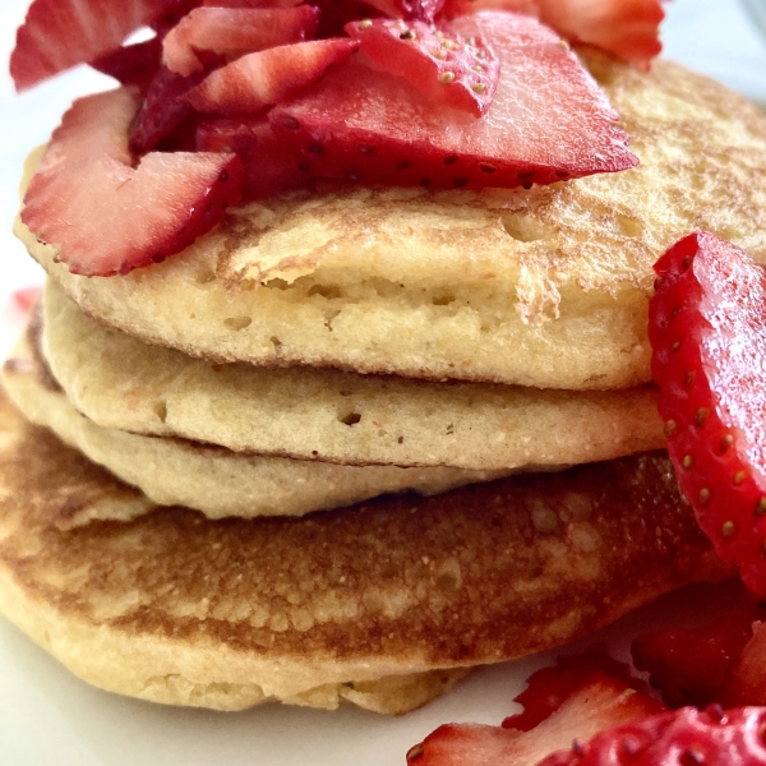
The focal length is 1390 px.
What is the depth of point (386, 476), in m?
0.194
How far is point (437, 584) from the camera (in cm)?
18.9
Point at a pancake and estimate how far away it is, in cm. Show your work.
Position in the image: (335, 406)
Endpoints: (54, 370), (661, 442)
Apparent span = √((661 - 54)² + (442 - 370)²) = 611 px
Physical span ≈ 8.0 cm
Depth = focal length · physical span / apparent span = 1390 · 8.0 / 611 = 18.2 cm
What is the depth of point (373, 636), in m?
0.184
